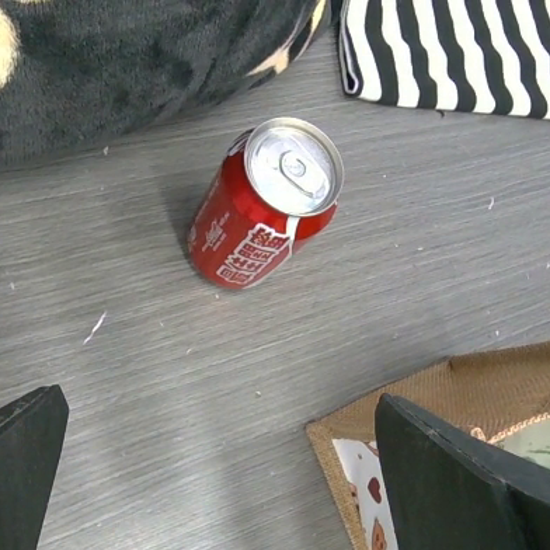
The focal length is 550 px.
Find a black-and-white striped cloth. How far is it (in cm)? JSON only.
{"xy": [497, 56], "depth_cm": 48.1}
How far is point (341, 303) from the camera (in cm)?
39.8
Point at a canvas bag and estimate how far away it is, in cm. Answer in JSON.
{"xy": [490, 393], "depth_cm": 31.8}
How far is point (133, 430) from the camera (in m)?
0.339
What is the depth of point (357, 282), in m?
0.405
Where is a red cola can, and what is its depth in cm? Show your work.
Pixel: (272, 195)
Endpoints: (215, 180), (319, 232)
Apparent span = sqrt((319 - 215)^2 + (232 - 180)^2) = 116 px
Real span: about 6.1 cm
Depth = focal length * real span / apparent span = 550 * 6.1 / 116 = 28.9 cm
